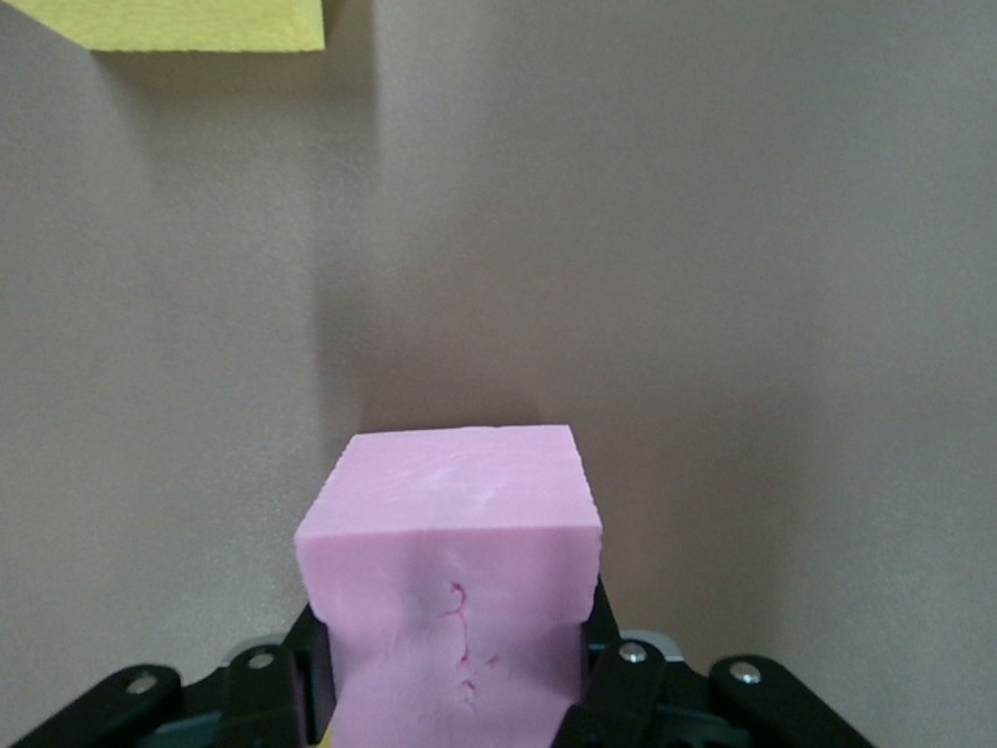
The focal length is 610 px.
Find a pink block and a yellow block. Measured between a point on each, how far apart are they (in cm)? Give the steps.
Pink block: at (447, 544), depth ≈ 11.4 cm
Yellow block: at (98, 24), depth ≈ 13.8 cm
Gap across the image ≈ 14.0 cm
Depth gap = 13.8 − 11.4 = 2.4 cm
Distance = √(gap across the image² + depth gap²) = √(14.0² + 2.4²) = 14.2 cm
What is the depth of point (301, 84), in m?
0.159
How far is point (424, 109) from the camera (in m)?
0.163
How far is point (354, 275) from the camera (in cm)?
17.0
